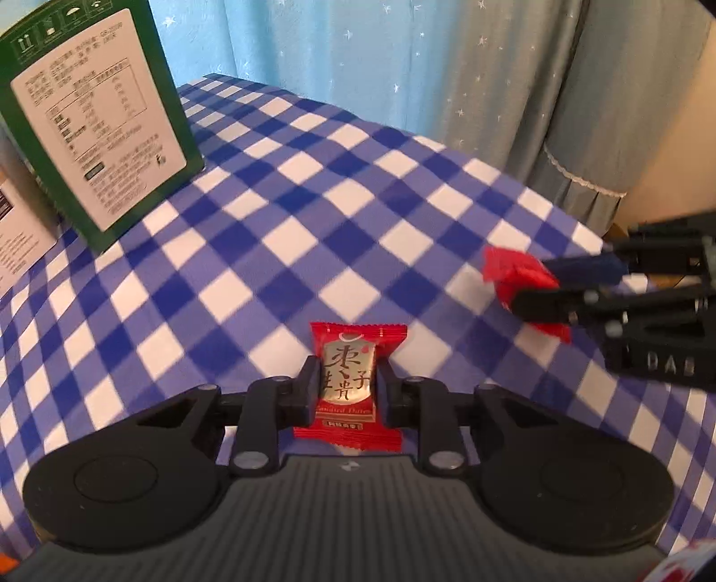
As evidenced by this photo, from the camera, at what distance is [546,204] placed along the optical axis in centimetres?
24.4

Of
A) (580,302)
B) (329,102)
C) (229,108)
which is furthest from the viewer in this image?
(329,102)

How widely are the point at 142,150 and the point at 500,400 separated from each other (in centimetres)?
27.5

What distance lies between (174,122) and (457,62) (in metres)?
0.855

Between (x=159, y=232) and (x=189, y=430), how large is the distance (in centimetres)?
21.1

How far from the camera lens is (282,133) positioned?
0.293m

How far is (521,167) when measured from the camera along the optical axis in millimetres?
1061

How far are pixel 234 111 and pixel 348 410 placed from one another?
1.118 ft

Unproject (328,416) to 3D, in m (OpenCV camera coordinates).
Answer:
(-0.009, 0.059, 0.141)

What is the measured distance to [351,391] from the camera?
13.6cm

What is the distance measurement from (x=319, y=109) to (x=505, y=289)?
0.871 ft

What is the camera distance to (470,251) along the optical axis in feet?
0.719

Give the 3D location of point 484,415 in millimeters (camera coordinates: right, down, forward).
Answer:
(37, 36, 81)

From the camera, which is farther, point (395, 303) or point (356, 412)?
point (395, 303)

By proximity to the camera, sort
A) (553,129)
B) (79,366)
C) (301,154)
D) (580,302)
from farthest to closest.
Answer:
1. (553,129)
2. (301,154)
3. (79,366)
4. (580,302)

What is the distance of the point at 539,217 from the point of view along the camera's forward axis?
236mm

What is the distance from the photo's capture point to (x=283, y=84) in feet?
1.865

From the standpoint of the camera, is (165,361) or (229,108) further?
(229,108)

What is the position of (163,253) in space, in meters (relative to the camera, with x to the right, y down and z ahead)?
(-0.136, -0.022, 0.218)

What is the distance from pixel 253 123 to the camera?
12.20 inches

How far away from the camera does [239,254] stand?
0.712 ft

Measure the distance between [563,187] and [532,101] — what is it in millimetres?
306

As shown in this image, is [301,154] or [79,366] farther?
[301,154]
